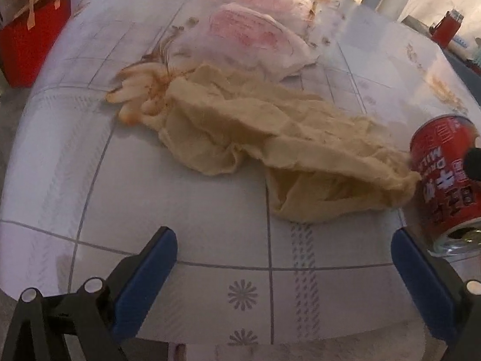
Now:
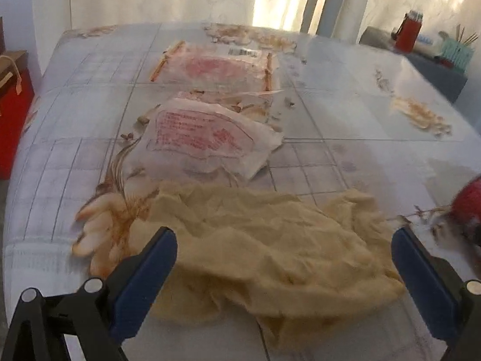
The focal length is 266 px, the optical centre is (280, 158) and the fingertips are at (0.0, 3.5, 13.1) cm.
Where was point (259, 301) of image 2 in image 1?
[277, 155]
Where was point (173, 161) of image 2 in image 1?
[219, 48]
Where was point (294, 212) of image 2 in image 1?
[319, 105]
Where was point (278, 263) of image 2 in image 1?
[300, 128]
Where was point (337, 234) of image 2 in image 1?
[354, 128]
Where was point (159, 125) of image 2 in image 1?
[213, 18]
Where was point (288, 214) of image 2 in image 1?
[313, 105]
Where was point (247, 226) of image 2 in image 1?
[276, 104]
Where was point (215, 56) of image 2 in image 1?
out of view
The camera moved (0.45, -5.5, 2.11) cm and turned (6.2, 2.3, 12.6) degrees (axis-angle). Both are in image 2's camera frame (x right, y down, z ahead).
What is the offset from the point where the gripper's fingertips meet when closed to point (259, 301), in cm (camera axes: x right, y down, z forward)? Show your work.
Same point in image 1: (277, 155)
Lens distortion: too large to triangulate
Estimated depth ≈ 11.2 cm
Right of the camera ≈ -1.0 cm
Down from the camera ≈ 6.7 cm
From the fingertips = (right, down, depth) - fingertips = (-1.0, 6.7, 11.2) - (0.0, 3.5, 13.1) = (-1.0, 3.2, -1.9) cm
Between the fingers? no
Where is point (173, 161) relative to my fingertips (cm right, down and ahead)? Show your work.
Same point in image 1: (219, 48)
Lens distortion: too large to triangulate
Estimated depth ≈ 18.0 cm
Right of the camera ≈ -7.7 cm
Down from the camera ≈ 0.2 cm
From the fingertips = (right, down, depth) - fingertips = (-7.7, 0.2, 18.0) - (0.0, 3.5, 13.1) = (-7.7, -3.3, 4.9) cm
Between the fingers? no
